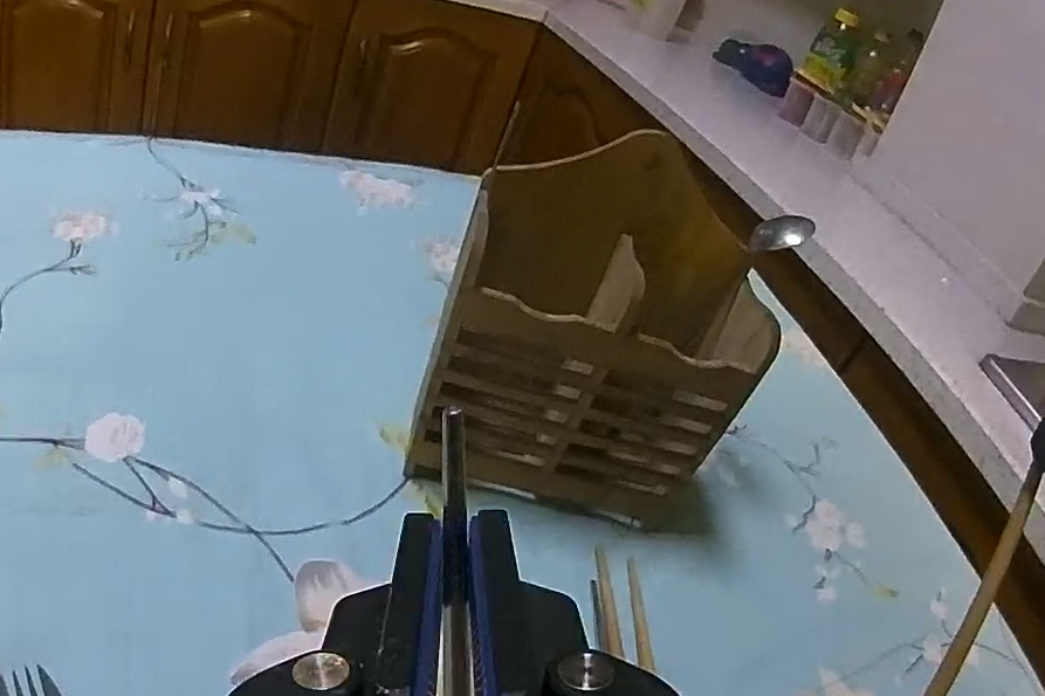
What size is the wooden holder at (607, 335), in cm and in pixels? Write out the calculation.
Physical size ≈ 18.8 cm
Edge pixels: (570, 503), (649, 131)
Size in pixels = √((649 - 570)² + (503 - 131)²) = 380 px
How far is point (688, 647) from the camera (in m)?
0.319
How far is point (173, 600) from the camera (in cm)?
27.0
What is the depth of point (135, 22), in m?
1.086
